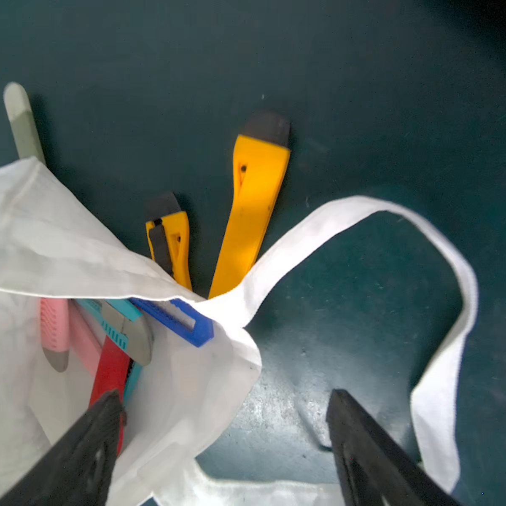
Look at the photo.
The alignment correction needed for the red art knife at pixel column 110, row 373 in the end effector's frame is 0.090 m to the left and 0.107 m down.
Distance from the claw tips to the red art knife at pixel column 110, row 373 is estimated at 0.176 m.
